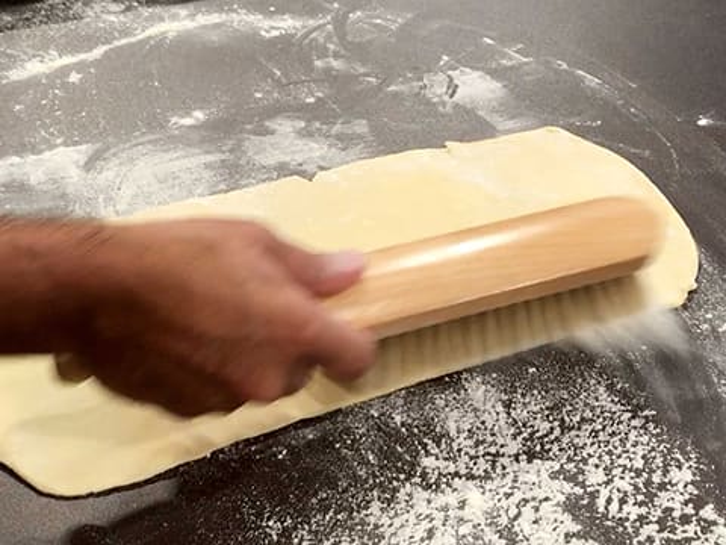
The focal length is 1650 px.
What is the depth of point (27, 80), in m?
0.85
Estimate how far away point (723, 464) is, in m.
0.69
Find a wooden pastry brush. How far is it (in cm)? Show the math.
Location: (501, 274)
Endpoints: (56, 361), (655, 247)
Apparent span = √((655 - 56)² + (361 - 247)²) = 610 px
Physical span ≈ 25.0 cm
Depth = focal length × physical span / apparent span = 1650 × 25.0 / 610 = 67.6 cm
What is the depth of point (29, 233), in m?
0.58
